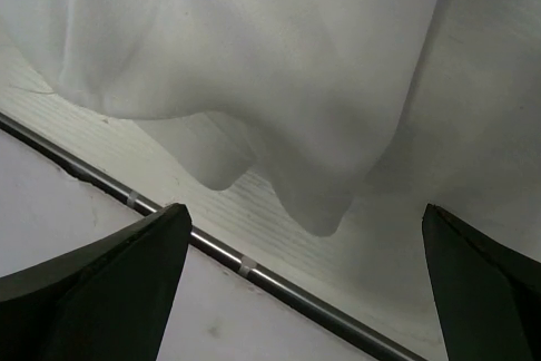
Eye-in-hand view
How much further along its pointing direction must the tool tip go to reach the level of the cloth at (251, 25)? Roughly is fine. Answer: 28 mm
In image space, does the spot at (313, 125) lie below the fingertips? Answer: no
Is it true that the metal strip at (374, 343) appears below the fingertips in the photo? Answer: yes
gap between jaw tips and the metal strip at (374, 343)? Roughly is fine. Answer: 101 mm
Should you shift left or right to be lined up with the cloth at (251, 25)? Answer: left
